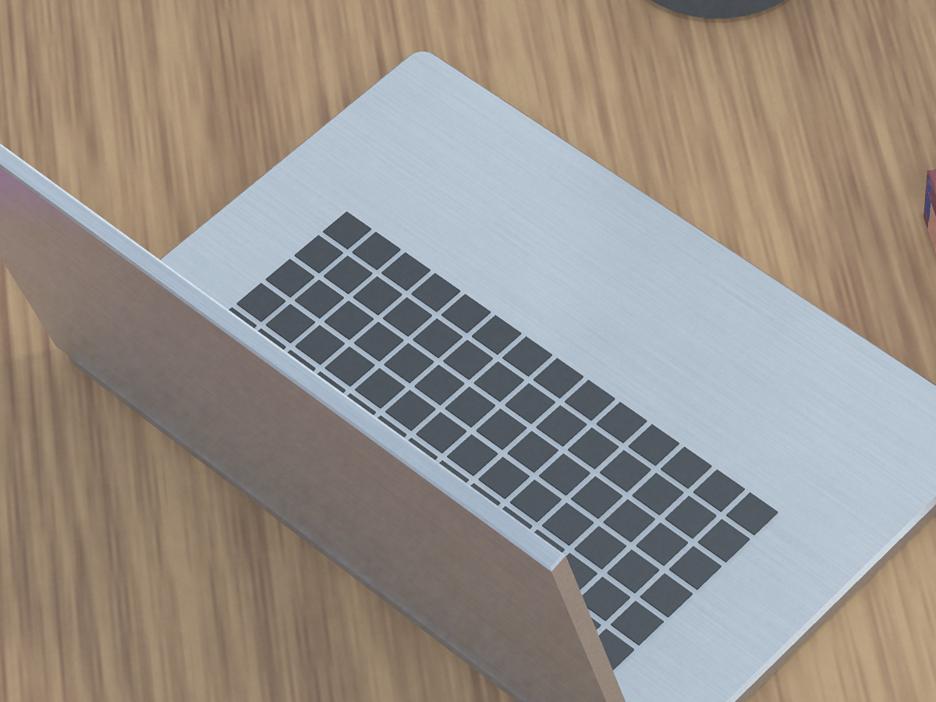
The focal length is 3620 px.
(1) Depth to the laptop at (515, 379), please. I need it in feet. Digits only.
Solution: 5.3
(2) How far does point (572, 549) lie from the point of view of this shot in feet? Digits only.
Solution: 5.2
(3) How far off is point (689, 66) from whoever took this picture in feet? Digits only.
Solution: 5.8
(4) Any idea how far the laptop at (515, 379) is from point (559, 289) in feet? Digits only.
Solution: 0.2
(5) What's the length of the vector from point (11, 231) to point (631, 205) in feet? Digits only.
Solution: 1.0
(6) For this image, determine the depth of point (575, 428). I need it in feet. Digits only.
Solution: 5.3
